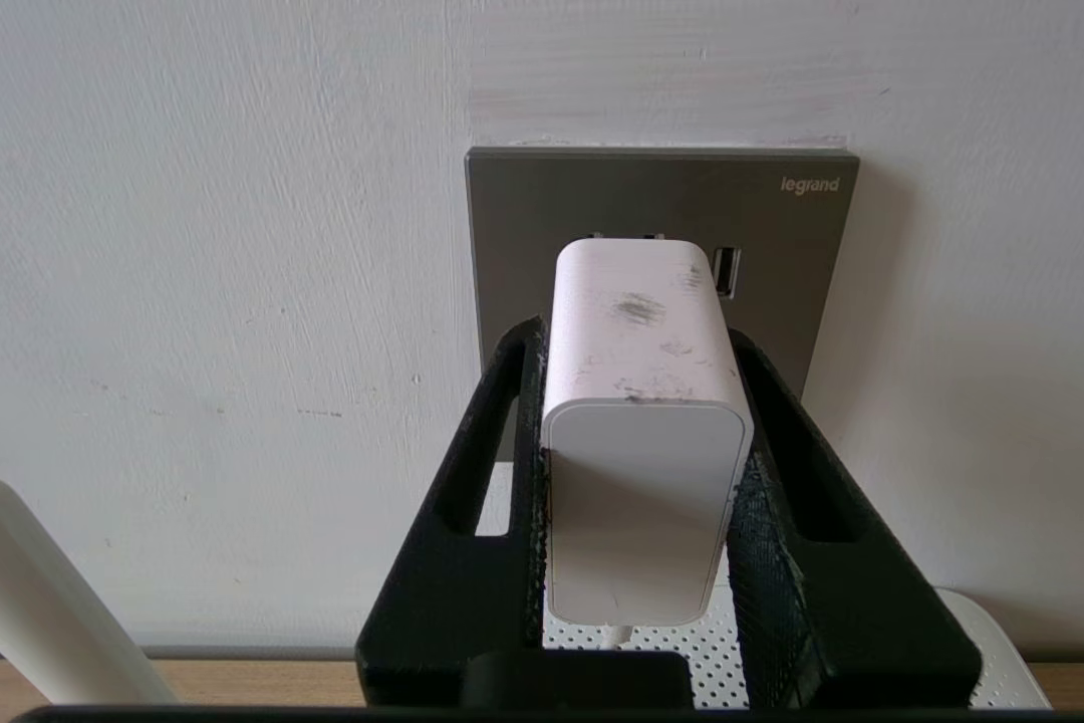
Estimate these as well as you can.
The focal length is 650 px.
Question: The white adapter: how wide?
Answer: 29 millimetres, roughly.

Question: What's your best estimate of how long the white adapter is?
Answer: Around 68 millimetres long.

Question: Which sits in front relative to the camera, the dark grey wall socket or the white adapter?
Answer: Looks like the white adapter.

